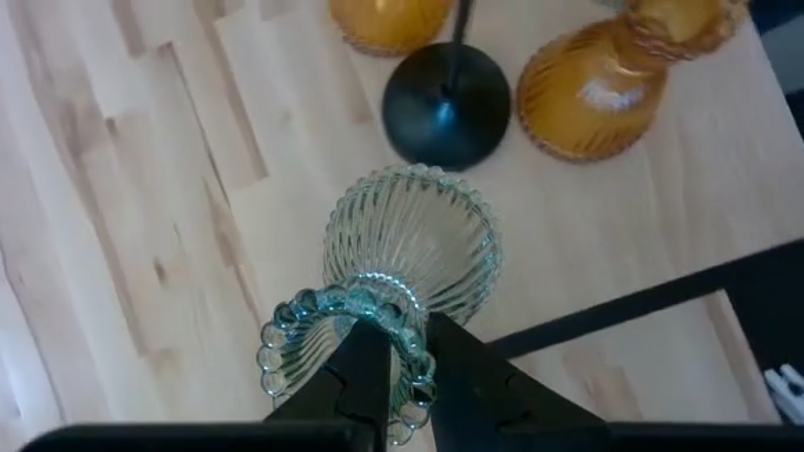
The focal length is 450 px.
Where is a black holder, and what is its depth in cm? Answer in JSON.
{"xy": [449, 91], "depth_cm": 21.8}
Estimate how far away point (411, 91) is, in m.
0.229
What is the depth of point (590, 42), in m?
0.197
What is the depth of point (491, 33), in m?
0.242
